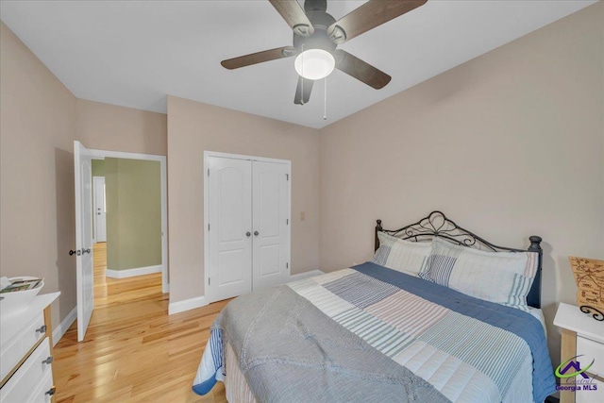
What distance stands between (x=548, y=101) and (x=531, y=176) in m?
0.56

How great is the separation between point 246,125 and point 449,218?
2897mm

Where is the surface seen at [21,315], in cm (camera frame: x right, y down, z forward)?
(-149, 61, 118)

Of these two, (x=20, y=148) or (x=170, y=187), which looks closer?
(x=20, y=148)

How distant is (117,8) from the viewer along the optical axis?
1506 millimetres

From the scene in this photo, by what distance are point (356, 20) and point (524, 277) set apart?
6.76ft

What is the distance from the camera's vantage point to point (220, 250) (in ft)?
10.4

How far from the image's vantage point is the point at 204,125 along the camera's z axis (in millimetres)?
3008

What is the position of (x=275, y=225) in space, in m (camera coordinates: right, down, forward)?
(-0.45, 0.39, 3.67)

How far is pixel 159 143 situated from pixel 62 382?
2758 millimetres

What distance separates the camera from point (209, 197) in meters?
3.09

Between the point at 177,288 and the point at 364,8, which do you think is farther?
the point at 177,288

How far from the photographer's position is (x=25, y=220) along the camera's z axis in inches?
71.8

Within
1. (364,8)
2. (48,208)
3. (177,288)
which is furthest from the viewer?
(177,288)

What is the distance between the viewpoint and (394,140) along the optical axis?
2795mm

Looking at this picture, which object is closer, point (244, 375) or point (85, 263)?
point (244, 375)

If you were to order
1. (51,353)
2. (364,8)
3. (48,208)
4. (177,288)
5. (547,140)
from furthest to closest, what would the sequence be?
(177,288) → (48,208) → (547,140) → (51,353) → (364,8)

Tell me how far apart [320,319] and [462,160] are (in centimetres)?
200

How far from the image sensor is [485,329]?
132 centimetres

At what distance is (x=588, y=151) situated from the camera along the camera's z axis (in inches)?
60.0

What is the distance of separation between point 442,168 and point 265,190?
7.86 feet

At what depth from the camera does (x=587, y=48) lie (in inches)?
59.7

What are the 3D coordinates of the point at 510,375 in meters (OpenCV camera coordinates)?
(1.00, 0.84, 1.07)
